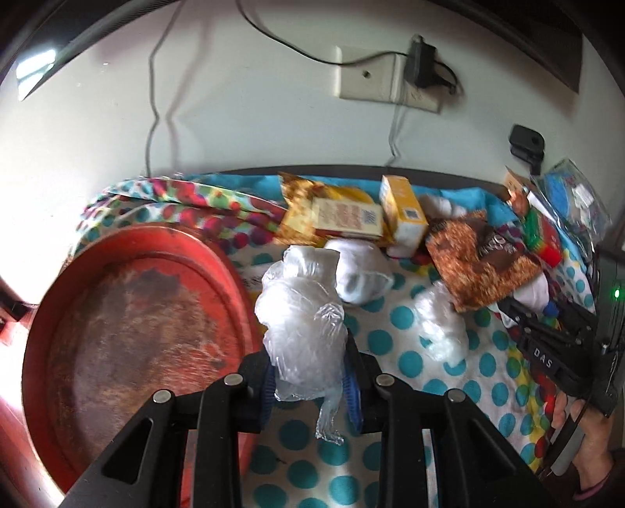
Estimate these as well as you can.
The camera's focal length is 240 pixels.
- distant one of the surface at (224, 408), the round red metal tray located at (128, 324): The round red metal tray located at (128, 324)
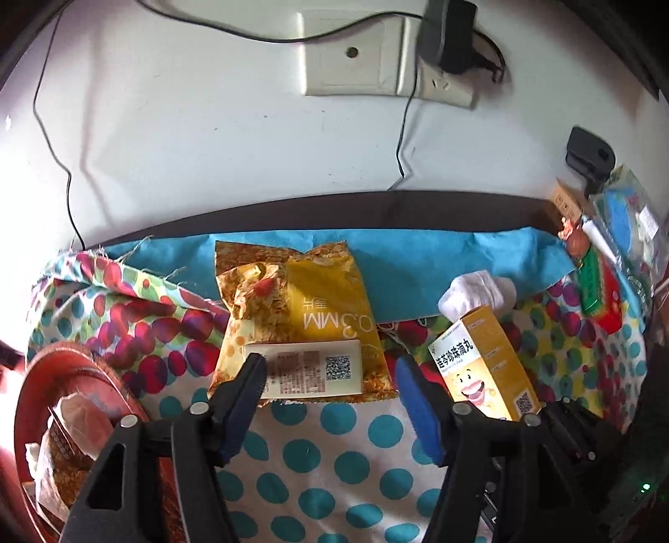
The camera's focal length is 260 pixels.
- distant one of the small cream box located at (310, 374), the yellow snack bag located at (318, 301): The yellow snack bag
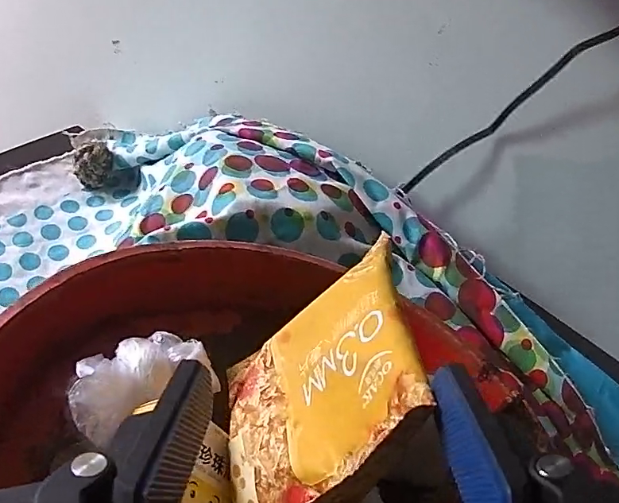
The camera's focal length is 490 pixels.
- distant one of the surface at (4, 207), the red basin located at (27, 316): The surface at (4, 207)
